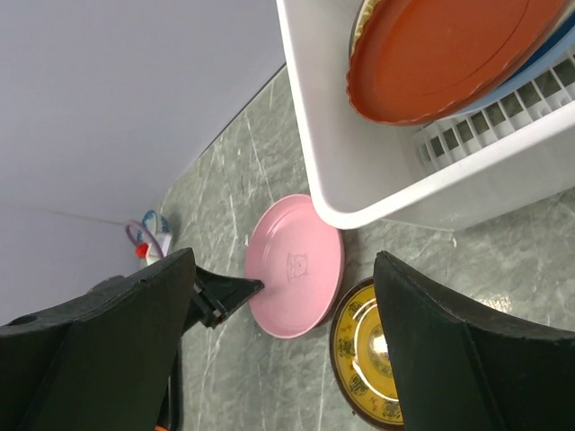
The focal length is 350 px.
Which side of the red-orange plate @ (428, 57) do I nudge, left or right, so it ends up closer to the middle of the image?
Right.

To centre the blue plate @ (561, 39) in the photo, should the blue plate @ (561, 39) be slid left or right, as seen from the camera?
Left.

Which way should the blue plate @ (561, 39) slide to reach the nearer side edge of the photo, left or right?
Right.

